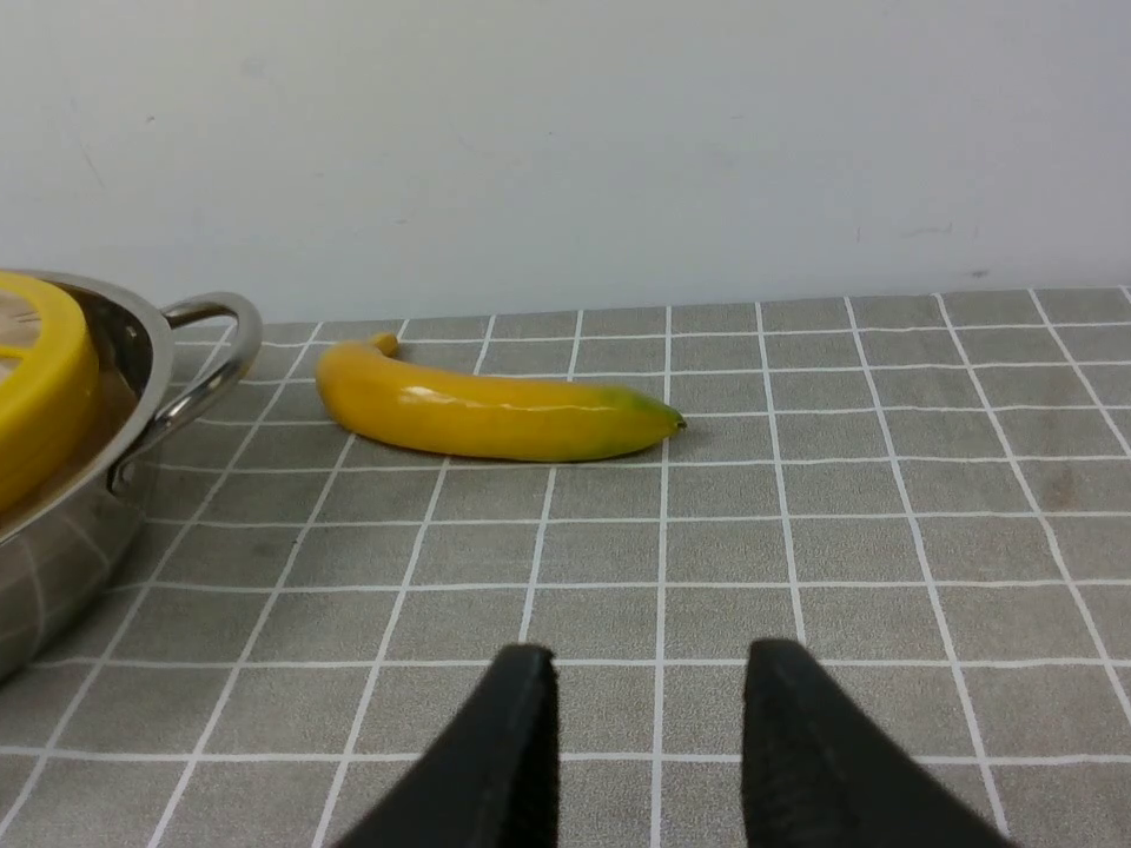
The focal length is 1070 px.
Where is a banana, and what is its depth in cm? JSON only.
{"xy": [429, 410], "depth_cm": 45.6}
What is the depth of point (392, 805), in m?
0.083
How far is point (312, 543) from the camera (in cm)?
42.0
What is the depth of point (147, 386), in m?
0.371
